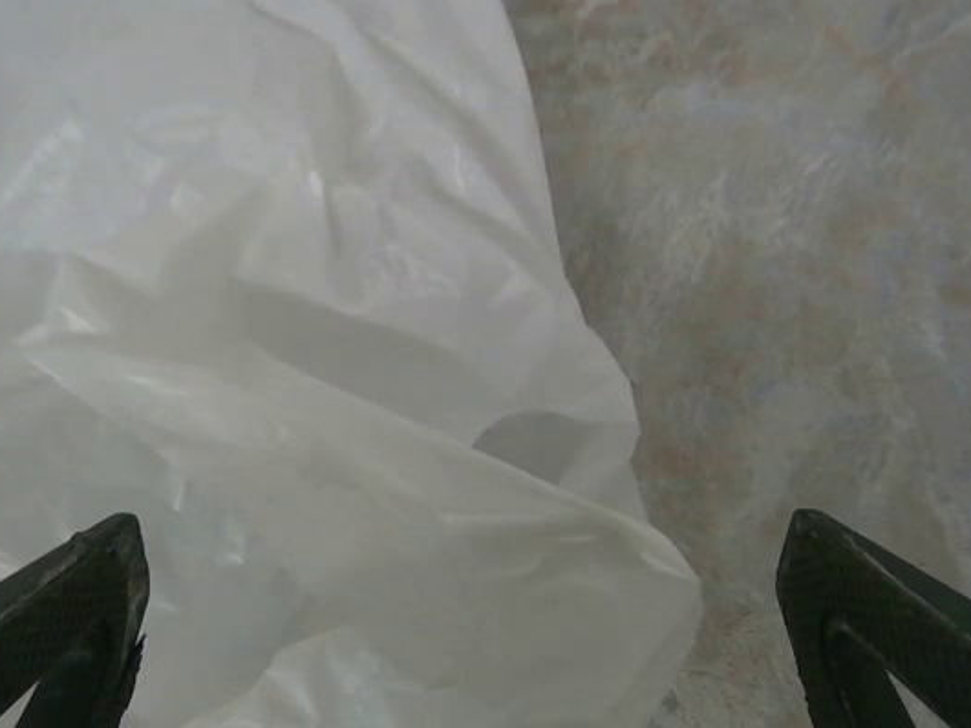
- Do I correct left or right to get aligned with the plastic bag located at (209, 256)?
- Left
- Robot self-check: advance 200 millimetres in gripper direction; still short of the plastic bag? Answer yes or no.
- No
